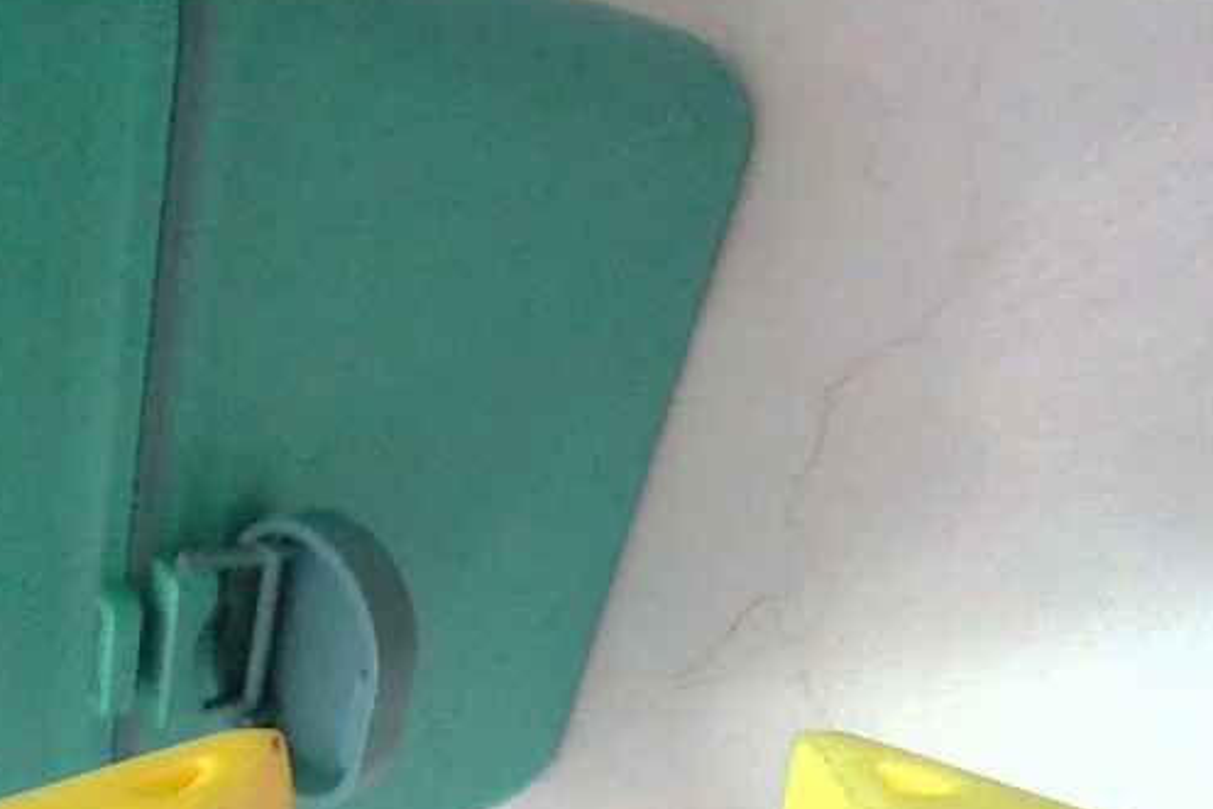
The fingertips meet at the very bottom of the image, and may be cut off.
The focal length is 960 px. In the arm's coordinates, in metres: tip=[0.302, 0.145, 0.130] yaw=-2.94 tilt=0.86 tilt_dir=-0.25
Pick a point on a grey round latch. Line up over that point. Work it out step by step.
Grey round latch: pixel (338, 661)
Going straight down, the gripper lands at: (1007, 564)
Offset right in the image: about -0.061 m
Offset up in the image: about -0.009 m
Image right, in the arm's axes = (cos(yaw), sin(yaw)) = (cos(-2.94), sin(-2.94)) = (-0.980, -0.200)
Image up, in the arm's axes = (-sin(yaw), cos(yaw)) = (0.200, -0.980)
Move = offset right * image right + offset up * image up = -0.061 * (-0.980, -0.200) + (-0.009) * (0.200, -0.980) = (0.058, 0.021) m
Goal = tip + move = (0.302, 0.145) + (0.058, 0.021) = (0.360, 0.166) m
Distance to move = sqrt(0.058^2 + 0.021^2) = 0.062 m
Lined up already (within 0.02 m)? 0.062 >= 0.02, so no
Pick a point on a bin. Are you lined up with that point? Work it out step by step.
Bin: pixel (206, 208)
Going straight down, the gripper lands at: (1007, 564)
Offset right in the image: about -0.061 m
Offset up in the image: about 0.058 m
Image right, in the arm's axes = (cos(yaw), sin(yaw)) = (cos(-2.94), sin(-2.94)) = (-0.980, -0.200)
Image up, in the arm's axes = (-sin(yaw), cos(yaw)) = (0.200, -0.980)
Move = offset right * image right + offset up * image up = -0.061 * (-0.980, -0.200) + 0.058 * (0.200, -0.980) = (0.071, -0.045) m
Goal = tip + move = (0.302, 0.145) + (0.071, -0.045) = (0.373, 0.100) m
Distance to move = sqrt(0.071^2 + (-0.045)^2) = 0.084 m
Lined up (within 0.02 m)? 0.084 >= 0.02, so no
